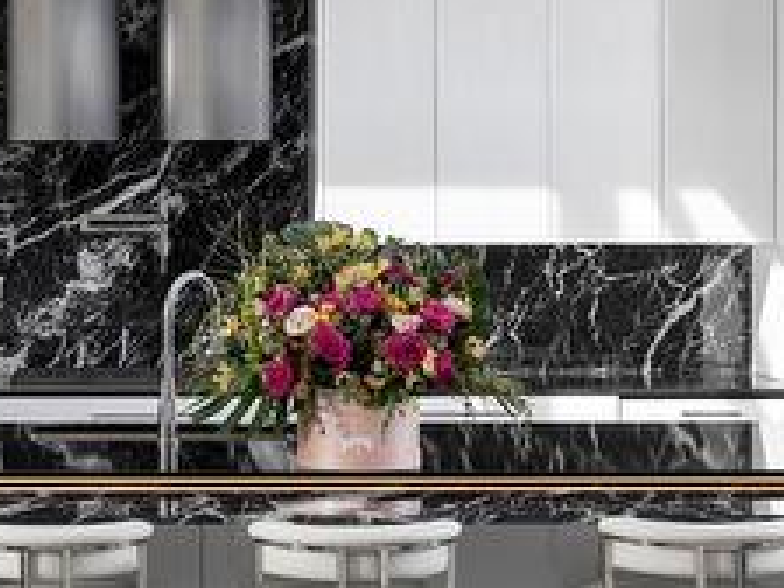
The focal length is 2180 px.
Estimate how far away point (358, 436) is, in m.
4.664
